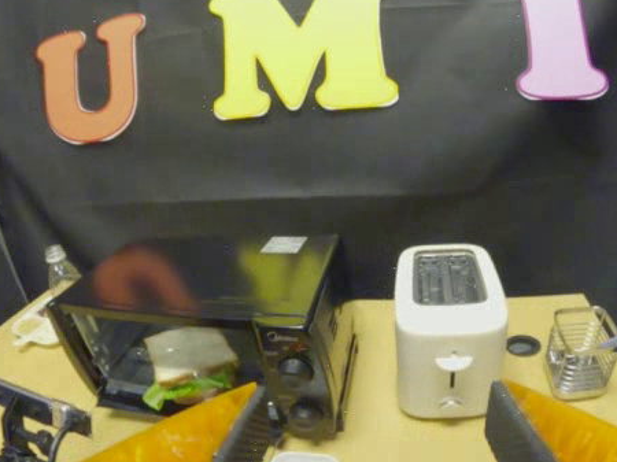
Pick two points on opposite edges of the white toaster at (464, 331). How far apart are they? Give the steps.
Real span ≈ 10.8 cm
Edges: (396, 331), (505, 331)
Span in the image = 505 - 396 = 109 px
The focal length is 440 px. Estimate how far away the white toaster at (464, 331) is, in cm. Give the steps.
Depth = focal length * real span / span in the image = 440 * 10.8 / 109 = 43.6 cm
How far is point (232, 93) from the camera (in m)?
0.78
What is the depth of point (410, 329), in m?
0.42
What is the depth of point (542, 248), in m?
0.78
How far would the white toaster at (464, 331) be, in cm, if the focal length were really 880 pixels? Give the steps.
Depth = focal length * real span / span in the image = 880 * 10.8 / 109 = 87.2 cm
